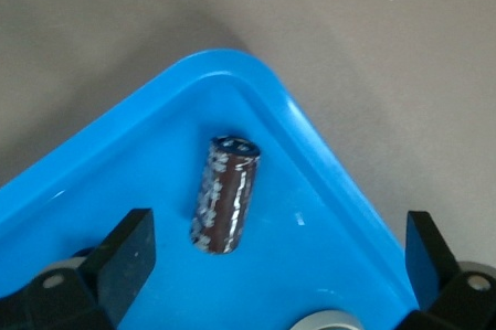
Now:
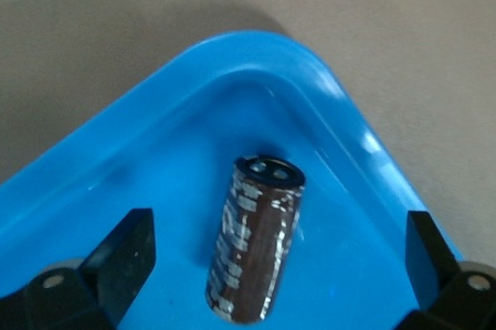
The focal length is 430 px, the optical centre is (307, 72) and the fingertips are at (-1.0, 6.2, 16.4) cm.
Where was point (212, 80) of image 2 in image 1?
[194, 82]
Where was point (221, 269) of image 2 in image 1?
[200, 216]
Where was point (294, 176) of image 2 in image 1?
[253, 149]
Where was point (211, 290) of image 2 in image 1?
[193, 231]
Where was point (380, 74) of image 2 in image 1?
[317, 78]
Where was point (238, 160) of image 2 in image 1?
[213, 138]
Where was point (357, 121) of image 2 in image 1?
[303, 120]
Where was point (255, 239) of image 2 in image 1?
[225, 192]
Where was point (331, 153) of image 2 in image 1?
[282, 138]
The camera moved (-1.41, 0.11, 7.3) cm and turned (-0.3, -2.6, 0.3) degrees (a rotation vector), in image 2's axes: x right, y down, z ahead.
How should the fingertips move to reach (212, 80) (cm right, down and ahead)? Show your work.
Same point in image 1: (194, 82)
Lens distortion: small
Without the rotation = (194, 82) rotated by (0.3, 2.6, -0.3) degrees = (215, 80)
Shift in x = 215 - 212 = 3 px, too small to triangulate
Estimated depth ≈ 14.5 cm
Right of the camera = (x - centre x) * depth / focal length = (212 - 307) * 14.5 / 430 = -3.2 cm
Down from the camera = (y - centre y) * depth / focal length = (80 - 72) * 14.5 / 430 = 0.3 cm
Offset = (right, down, depth) - fingertips = (-3.2, 0.3, 14.5) - (-1.0, 6.2, 16.4) = (-2.2, -5.9, -1.9) cm
Would closing now pinch that exact spot? no
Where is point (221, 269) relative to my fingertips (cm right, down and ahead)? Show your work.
Same point in image 1: (200, 216)
Lens distortion: small
Without the rotation = (200, 216) rotated by (0.3, 2.6, -0.3) degrees = (221, 213)
Shift in y = 213 - 269 = -56 px
Pixels from centre = 213 - 72 = 141 px
Depth = (focal length * move down - pixels from centre * move ahead) / shift = (430 * 0.11 - 141 * 7.3) / (-56) = (47.3 - 1029.3) / (-56) = -982 / (-56) = 17.5 cm
Right of the camera = (x - centre x) * depth / focal length = (221 - 307) * 17.5 / 430 = -3.5 cm
Down from the camera = (y - centre y) * depth / focal length = (269 - 72) * 17.5 / 430 = 8.0 cm
Offset = (right, down, depth) - fingertips = (-3.5, 8.0, 17.5) - (-1.0, 6.2, 16.4) = (-2.5, 1.8, 1.1) cm
Would closing now pinch that exact spot? no
